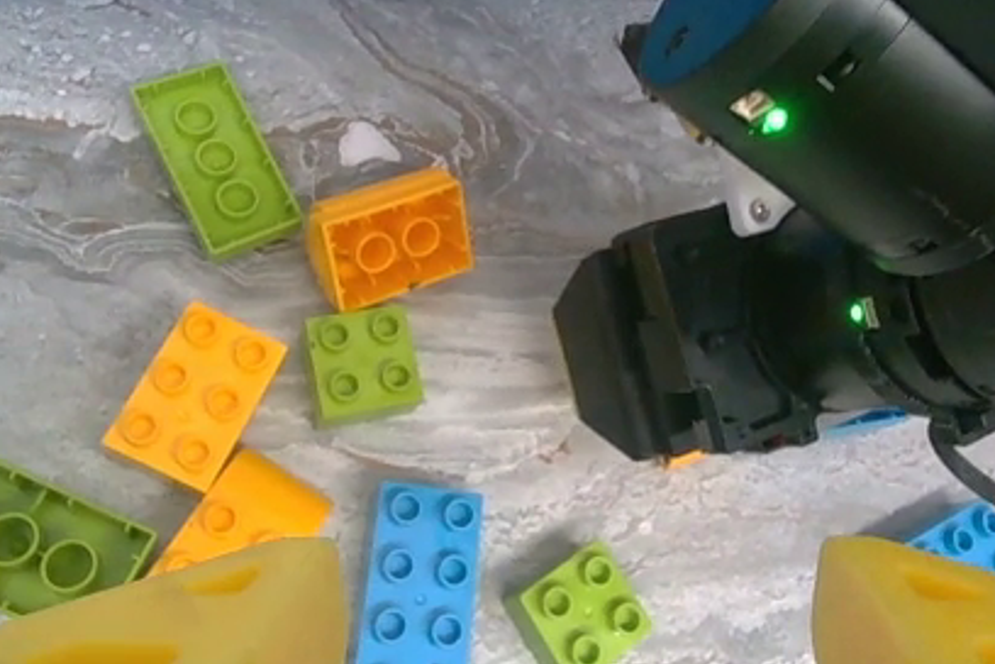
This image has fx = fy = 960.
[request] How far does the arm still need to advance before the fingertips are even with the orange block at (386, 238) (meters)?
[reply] 0.203 m.
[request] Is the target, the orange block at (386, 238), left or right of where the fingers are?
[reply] Left.
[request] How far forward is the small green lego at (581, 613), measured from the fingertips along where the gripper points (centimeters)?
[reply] 14.0 cm.
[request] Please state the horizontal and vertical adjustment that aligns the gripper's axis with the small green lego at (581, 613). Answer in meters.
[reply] Right: 0.002 m / down: 0.155 m.
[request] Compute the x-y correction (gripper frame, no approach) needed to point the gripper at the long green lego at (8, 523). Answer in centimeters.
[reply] Left: 14.6 cm / down: 10.2 cm.
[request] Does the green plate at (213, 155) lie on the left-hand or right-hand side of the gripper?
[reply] Left.
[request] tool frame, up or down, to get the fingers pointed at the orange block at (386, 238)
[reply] Down.
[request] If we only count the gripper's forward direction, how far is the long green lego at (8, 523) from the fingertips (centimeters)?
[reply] 11.7 cm.
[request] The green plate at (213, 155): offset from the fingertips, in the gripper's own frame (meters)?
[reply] Left: 0.120 m / down: 0.041 m / forward: 0.224 m.
